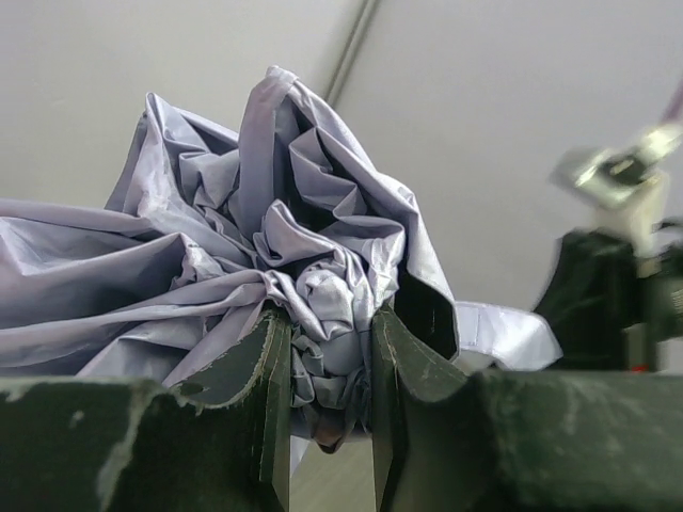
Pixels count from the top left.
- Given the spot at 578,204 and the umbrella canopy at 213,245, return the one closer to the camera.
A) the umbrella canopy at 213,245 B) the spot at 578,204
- A
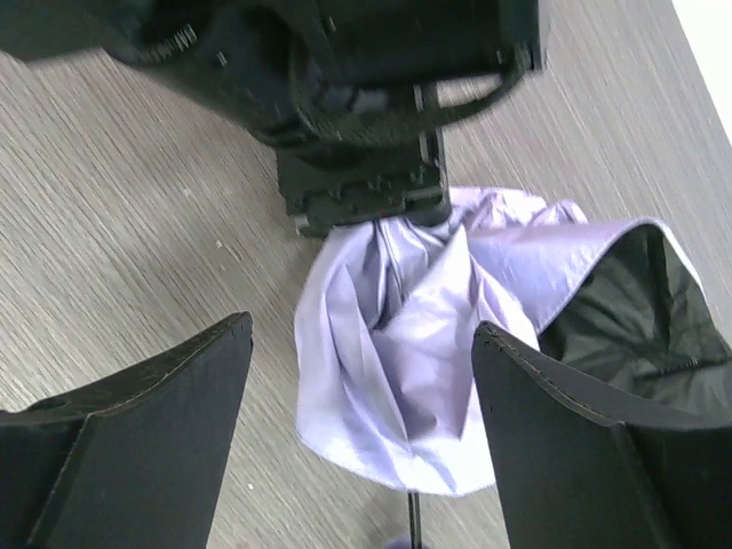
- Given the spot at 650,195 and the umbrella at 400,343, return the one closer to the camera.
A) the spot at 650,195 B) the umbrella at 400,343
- B
